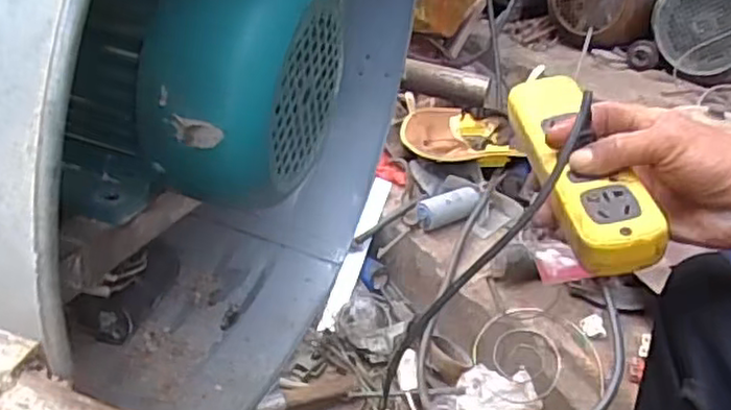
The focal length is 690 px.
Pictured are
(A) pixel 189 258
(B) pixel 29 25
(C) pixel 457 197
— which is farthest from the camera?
(C) pixel 457 197

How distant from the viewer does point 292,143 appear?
36.9 cm

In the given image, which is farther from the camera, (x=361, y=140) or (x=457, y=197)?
(x=457, y=197)

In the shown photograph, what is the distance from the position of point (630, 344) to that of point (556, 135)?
0.583 metres

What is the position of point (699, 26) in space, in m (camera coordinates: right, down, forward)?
(0.708, -0.381, 1.490)

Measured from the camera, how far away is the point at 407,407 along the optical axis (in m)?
1.006

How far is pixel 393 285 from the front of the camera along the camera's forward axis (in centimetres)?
123.2

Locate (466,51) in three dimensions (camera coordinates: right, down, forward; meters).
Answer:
(0.232, -0.356, 1.598)

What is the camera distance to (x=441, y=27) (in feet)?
5.006

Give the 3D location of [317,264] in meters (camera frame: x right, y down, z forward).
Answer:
(-0.037, 0.045, 0.530)

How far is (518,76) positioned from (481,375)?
817mm

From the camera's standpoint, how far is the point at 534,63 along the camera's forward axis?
1618mm

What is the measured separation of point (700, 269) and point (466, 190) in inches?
25.14

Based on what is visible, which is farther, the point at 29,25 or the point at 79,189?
the point at 79,189

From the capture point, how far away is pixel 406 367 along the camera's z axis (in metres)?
1.051

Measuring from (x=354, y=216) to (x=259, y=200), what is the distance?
188 mm

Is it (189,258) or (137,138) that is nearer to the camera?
(137,138)

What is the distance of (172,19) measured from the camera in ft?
1.038

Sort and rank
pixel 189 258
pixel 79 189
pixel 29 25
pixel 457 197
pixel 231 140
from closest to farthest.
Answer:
pixel 29 25 < pixel 231 140 < pixel 79 189 < pixel 189 258 < pixel 457 197

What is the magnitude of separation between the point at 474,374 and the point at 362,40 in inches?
26.47

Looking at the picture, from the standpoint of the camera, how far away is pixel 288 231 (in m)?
0.539

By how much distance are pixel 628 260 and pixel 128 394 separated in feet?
1.039

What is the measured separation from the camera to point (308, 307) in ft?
1.669
